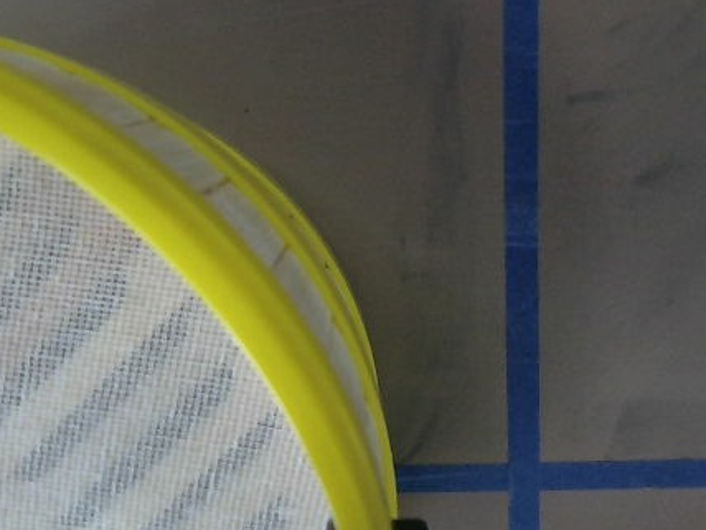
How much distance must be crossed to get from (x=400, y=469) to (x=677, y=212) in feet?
0.387

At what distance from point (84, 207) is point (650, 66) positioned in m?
0.167

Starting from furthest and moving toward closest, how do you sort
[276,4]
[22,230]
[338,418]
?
1. [276,4]
2. [22,230]
3. [338,418]

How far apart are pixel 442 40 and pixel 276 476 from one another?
139 mm

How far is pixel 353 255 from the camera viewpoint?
9.40 inches

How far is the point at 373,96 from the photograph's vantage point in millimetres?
230

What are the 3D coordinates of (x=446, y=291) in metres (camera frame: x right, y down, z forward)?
(0.029, 0.008, 0.240)

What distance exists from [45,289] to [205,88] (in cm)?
10.6

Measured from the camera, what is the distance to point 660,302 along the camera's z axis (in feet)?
0.782

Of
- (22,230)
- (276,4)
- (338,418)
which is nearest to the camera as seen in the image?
(338,418)

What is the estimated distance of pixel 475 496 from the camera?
0.252 metres

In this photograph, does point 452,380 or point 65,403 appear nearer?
point 65,403

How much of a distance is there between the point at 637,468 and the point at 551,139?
0.109m

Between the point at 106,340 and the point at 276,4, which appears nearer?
the point at 106,340

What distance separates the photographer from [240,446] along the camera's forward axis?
14.6 cm

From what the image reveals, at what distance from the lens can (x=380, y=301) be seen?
24.1 cm

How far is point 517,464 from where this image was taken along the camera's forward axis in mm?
250

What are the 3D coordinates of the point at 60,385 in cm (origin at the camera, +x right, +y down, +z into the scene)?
(-5.8, 2.4, 14.8)

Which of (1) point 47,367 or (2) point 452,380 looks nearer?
(1) point 47,367

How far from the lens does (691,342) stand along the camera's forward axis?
24.0cm

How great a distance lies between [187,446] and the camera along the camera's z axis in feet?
0.485

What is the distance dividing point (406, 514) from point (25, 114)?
19.2 cm

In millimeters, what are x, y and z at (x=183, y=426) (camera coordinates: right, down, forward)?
(-33, 32, 147)
